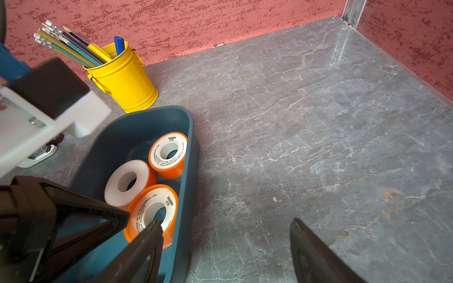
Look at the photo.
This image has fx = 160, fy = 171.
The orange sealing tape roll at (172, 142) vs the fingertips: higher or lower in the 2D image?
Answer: The orange sealing tape roll at (172, 142) is higher in the 2D image.
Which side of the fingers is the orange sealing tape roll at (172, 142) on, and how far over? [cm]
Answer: Around 8.8 centimeters to the left.
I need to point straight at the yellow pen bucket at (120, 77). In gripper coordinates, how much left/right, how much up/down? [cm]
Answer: Move 20.7 centimeters to the left and 4.9 centimeters up.
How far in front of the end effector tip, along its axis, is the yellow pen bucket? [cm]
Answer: 26.8 centimeters more.
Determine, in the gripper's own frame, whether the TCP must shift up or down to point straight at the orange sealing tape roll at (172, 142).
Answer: Go down.
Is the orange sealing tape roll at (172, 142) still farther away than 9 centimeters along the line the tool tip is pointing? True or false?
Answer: True
